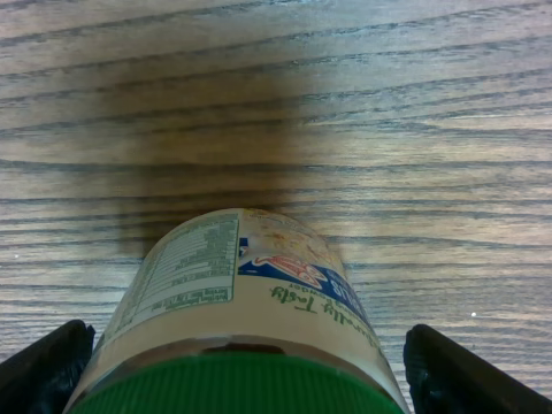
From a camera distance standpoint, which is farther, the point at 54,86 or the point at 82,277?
the point at 82,277

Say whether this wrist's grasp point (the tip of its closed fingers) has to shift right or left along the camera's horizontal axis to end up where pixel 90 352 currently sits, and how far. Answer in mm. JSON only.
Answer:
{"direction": "left", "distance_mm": 43}

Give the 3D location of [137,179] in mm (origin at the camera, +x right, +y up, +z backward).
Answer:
(-41, 8, -107)

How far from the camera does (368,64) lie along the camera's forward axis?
3.98 inches

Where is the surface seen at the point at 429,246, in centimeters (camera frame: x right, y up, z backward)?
(4.9, -1.3, -12.2)

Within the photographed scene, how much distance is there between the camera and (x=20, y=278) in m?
0.115

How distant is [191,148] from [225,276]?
4.5cm

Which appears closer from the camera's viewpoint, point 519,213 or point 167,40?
point 167,40

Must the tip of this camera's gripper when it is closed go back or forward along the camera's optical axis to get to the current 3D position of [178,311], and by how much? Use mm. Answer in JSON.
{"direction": "back", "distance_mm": 28}

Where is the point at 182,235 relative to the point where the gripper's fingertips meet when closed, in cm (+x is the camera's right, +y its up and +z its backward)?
(-2.1, 2.7, -0.4)

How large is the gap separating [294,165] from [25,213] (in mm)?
82

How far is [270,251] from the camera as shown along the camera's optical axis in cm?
8.6

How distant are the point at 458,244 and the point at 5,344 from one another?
156mm

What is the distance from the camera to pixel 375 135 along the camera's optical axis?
0.108 meters

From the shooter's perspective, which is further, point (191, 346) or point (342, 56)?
point (342, 56)

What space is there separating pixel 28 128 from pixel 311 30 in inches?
3.21

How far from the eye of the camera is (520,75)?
10.5 centimetres

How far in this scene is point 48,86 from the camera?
0.096 meters

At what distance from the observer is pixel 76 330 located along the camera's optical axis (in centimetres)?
8.7

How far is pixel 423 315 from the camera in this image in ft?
0.432

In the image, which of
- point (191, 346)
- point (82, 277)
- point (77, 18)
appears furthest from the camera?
point (82, 277)

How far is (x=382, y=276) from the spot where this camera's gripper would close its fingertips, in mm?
51

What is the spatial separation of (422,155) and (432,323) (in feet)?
0.202

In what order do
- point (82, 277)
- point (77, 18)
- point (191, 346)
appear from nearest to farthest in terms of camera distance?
point (191, 346) → point (77, 18) → point (82, 277)

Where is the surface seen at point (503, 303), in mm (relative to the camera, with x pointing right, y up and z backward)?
(79, -33, -132)

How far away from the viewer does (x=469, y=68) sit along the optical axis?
10.3 centimetres
